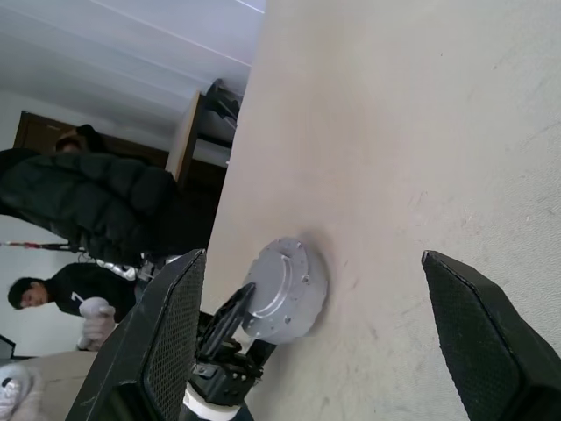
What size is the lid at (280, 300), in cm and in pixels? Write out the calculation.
Real span ≈ 8.5 cm
Edge pixels: (265, 342), (303, 242)
Span in pixels = √((303 − 265)² + (342 − 242)²) = 107 px
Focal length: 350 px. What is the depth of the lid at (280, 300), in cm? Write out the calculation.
Depth = focal length × real span / span in pixels = 350 × 8.5 / 107 = 27.8 cm
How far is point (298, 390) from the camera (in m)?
0.272
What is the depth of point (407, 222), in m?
0.214
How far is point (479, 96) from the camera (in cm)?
18.7
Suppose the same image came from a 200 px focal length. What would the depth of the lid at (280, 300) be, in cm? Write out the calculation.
Depth = focal length × real span / span in pixels = 200 × 8.5 / 107 = 15.9 cm
